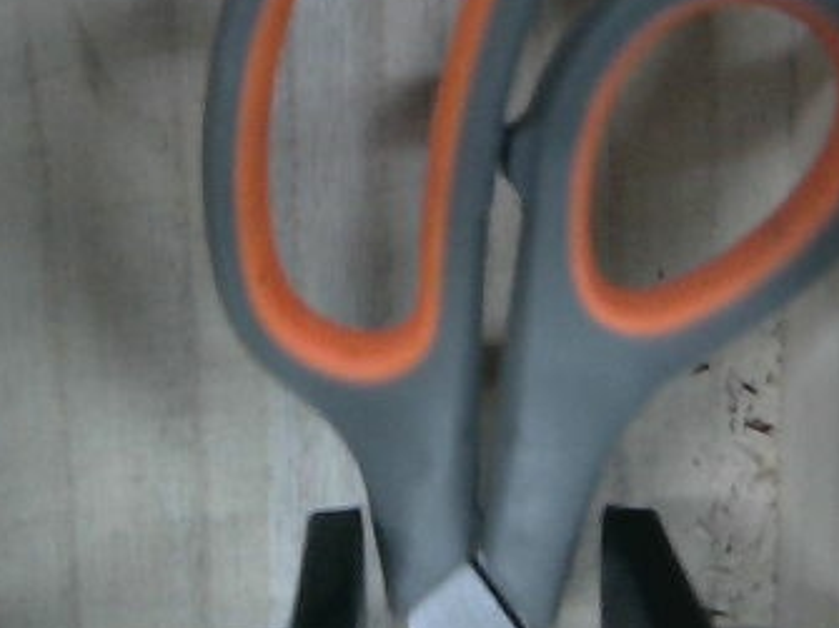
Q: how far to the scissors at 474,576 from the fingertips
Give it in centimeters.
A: 1.9
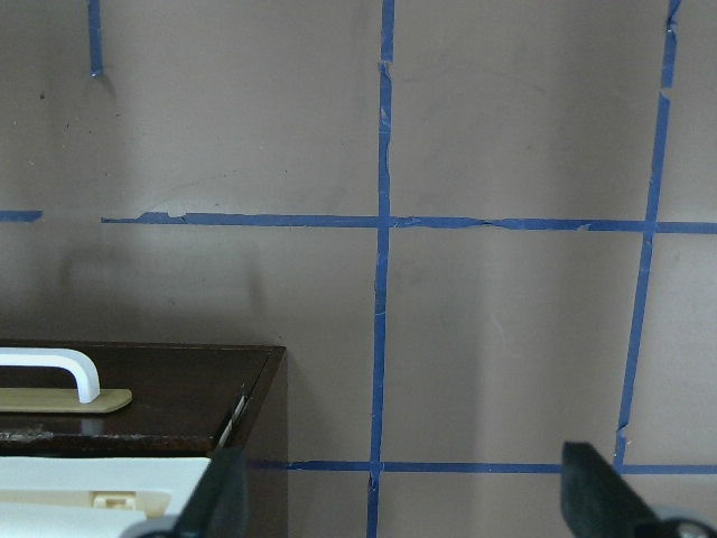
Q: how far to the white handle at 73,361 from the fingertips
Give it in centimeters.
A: 28.9
